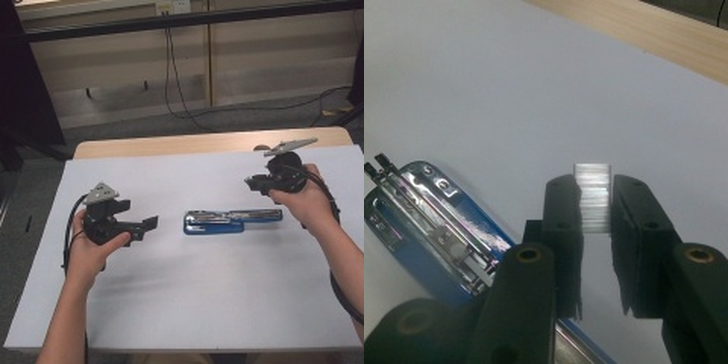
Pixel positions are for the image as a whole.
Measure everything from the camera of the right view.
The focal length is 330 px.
I'd like to know the distance between point column 595, row 47 and point column 678, row 182. Give it in m. A rough figure will do.
Answer:
Roughly 0.16 meters
Could you estimate how far the stapler @ column 425, row 220 is from the camera (m)? A rough figure will do.
Answer:
Roughly 0.19 meters
Which of the two, point column 670, row 73 or point column 678, row 182, is further from the camera?
Answer:
Point column 670, row 73
Work out how far point column 410, row 82 is from the camera's viewpoint. Give it in m. A rough figure will do.
Answer:
Roughly 0.30 meters
How far into the scene is point column 595, row 47, counting from the camera (m)? A rough figure will do.
Answer:
Roughly 0.30 meters
